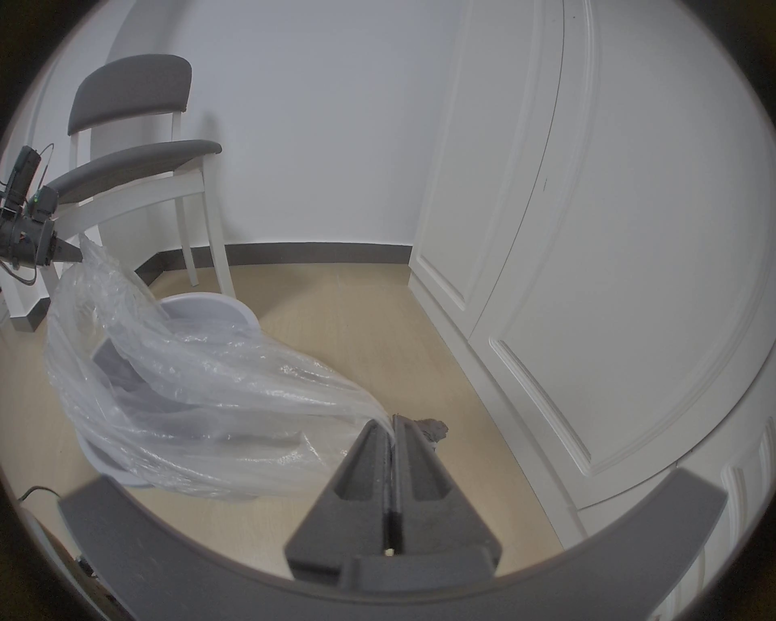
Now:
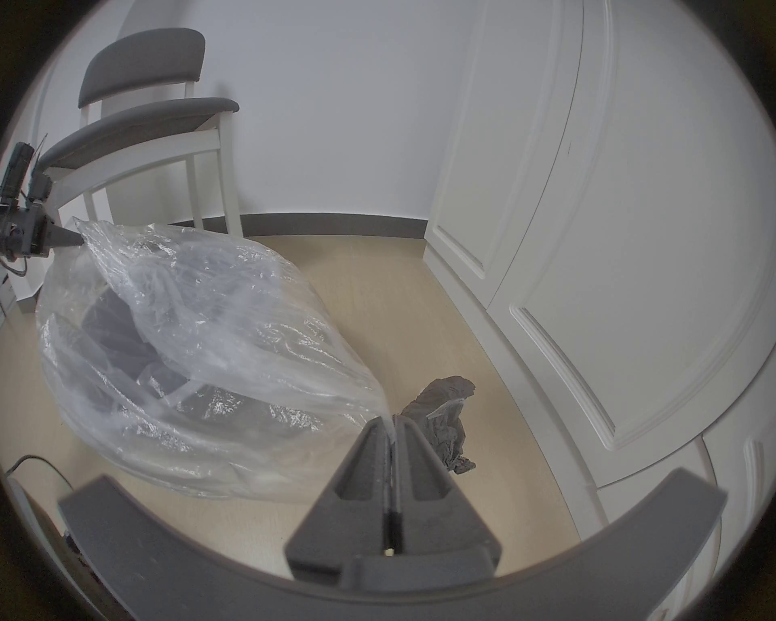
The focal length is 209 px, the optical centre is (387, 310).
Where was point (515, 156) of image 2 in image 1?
[492, 191]
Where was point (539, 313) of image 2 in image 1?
[516, 346]
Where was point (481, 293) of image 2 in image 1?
[462, 323]
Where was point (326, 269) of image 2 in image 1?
[313, 300]
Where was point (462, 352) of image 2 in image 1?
[446, 381]
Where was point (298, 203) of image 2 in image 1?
[285, 233]
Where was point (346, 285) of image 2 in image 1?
[332, 316]
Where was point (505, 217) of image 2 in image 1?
[483, 252]
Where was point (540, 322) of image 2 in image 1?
[517, 355]
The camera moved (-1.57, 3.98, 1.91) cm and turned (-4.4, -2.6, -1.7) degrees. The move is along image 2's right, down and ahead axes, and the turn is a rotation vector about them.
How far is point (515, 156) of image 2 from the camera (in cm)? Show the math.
Same point in image 1: (492, 191)
Lens distortion: too large to triangulate
Depth: about 30.5 cm
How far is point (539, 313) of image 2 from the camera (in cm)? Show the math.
Same point in image 1: (516, 346)
Lens distortion: too large to triangulate
Depth: about 30.2 cm
